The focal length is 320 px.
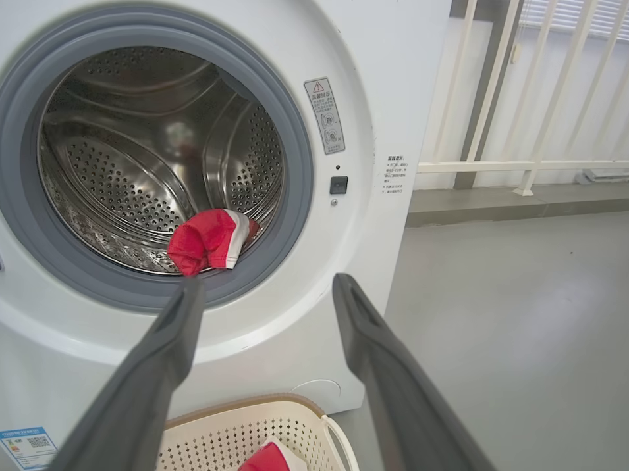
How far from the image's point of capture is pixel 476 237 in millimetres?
1437

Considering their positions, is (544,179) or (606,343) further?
(544,179)

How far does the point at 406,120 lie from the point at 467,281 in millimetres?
896

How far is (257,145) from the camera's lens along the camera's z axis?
2.286ft

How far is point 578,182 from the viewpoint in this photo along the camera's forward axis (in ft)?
6.47

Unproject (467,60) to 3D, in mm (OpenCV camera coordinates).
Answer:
(668, -767, 1488)

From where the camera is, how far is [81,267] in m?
0.35

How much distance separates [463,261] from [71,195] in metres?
1.25

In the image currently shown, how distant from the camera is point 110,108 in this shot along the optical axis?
0.59 metres

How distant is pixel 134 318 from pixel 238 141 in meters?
0.43

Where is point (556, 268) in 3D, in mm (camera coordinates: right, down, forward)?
(880, 121, 1238)

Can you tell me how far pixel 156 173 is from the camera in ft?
2.21

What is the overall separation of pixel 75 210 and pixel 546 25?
6.152 feet

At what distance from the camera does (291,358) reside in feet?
1.61

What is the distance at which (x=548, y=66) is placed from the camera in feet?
5.12

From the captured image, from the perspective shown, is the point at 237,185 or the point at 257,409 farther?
the point at 237,185

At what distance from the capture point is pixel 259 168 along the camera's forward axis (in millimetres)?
721

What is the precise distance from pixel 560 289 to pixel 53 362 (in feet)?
4.50

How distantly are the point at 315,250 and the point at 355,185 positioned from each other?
10.2 cm

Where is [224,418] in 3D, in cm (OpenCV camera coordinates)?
(-13.9, 28.6, 47.0)

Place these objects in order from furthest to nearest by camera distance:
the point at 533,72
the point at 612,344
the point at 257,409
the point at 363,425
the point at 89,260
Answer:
1. the point at 533,72
2. the point at 612,344
3. the point at 363,425
4. the point at 257,409
5. the point at 89,260

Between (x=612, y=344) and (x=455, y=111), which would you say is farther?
(x=455, y=111)

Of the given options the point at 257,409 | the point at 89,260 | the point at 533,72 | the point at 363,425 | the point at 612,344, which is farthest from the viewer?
the point at 533,72
